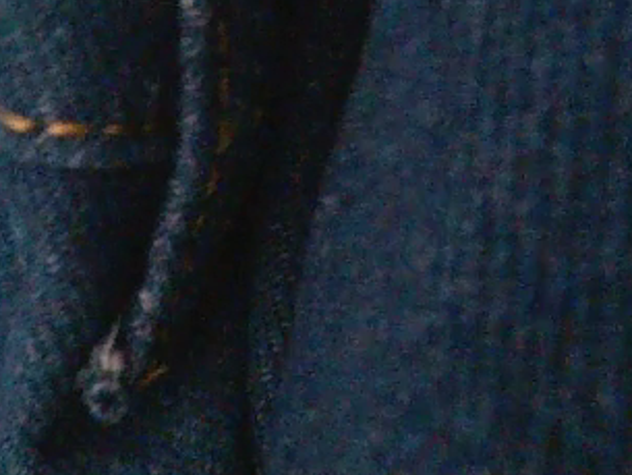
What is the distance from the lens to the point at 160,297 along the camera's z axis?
7.7 cm

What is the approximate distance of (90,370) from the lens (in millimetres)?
77

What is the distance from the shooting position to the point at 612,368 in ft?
0.167

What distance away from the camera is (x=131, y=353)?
0.251ft

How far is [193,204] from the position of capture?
0.078 metres

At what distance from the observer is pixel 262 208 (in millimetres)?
84

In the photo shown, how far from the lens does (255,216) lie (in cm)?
8.4

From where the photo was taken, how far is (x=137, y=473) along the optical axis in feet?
0.245

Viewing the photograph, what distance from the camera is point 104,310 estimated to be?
7.8 cm
